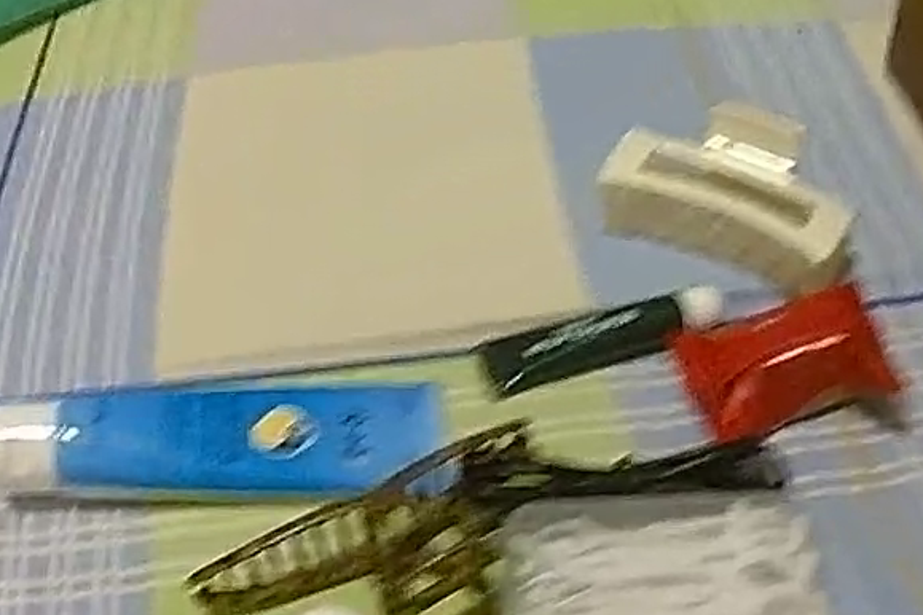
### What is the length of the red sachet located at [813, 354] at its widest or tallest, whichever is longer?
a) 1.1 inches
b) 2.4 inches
b)

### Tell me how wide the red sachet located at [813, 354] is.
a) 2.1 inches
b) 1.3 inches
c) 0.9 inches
b)

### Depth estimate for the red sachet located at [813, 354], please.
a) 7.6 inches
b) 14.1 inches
b)

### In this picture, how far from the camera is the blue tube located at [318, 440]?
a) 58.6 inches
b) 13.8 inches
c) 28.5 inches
b)

